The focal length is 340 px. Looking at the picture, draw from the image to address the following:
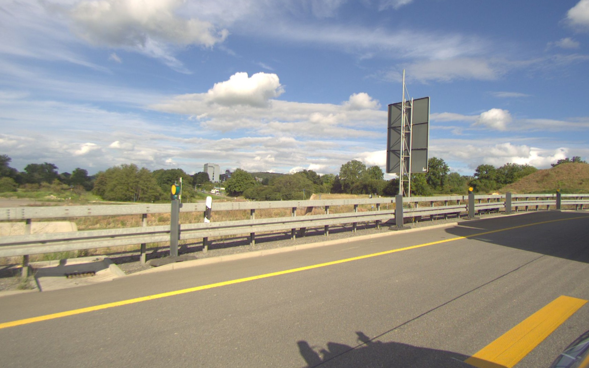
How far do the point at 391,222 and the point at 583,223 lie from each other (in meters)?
8.41

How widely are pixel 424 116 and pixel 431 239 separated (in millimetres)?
6016

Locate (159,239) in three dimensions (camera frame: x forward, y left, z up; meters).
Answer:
(6.66, 2.63, -1.05)

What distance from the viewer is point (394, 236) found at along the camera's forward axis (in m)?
10.3

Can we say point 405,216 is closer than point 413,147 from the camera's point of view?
Yes

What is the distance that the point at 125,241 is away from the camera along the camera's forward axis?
6.26 meters

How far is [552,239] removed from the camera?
31.6 feet

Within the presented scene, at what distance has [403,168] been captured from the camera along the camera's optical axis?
14.3m

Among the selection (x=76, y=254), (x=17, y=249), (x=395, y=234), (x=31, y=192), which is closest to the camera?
(x=17, y=249)

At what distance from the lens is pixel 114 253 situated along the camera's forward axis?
11.4m

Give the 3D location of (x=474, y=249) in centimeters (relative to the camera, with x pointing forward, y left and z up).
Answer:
(824, -443, -154)

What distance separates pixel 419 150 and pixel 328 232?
6.16m

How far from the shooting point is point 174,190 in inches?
264

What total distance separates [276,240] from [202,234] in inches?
92.9

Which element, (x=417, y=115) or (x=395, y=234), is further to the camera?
(x=417, y=115)

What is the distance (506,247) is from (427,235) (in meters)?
2.52

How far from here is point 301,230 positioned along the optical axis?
32.3 feet

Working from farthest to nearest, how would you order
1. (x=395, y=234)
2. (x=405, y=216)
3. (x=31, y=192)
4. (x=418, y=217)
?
(x=31, y=192) → (x=418, y=217) → (x=405, y=216) → (x=395, y=234)

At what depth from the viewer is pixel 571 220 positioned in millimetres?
15310

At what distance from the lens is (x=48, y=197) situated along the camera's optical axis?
2946 inches

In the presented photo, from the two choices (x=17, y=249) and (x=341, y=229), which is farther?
(x=341, y=229)

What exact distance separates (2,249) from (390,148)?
13.4 metres

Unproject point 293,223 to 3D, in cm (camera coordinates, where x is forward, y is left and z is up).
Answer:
(891, 3, -99)
